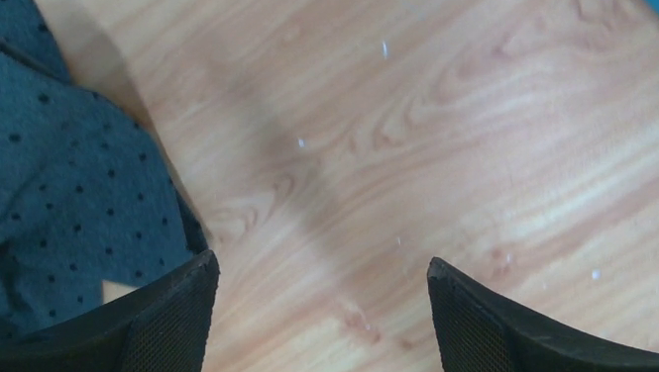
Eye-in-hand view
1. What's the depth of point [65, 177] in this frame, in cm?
approximately 22.7 cm
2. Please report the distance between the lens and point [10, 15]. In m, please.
approximately 0.217 m
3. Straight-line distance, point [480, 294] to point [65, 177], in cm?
approximately 21.9 cm
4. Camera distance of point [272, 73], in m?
approximately 0.226 m
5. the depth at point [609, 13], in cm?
approximately 21.2 cm
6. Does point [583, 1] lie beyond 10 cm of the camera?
yes
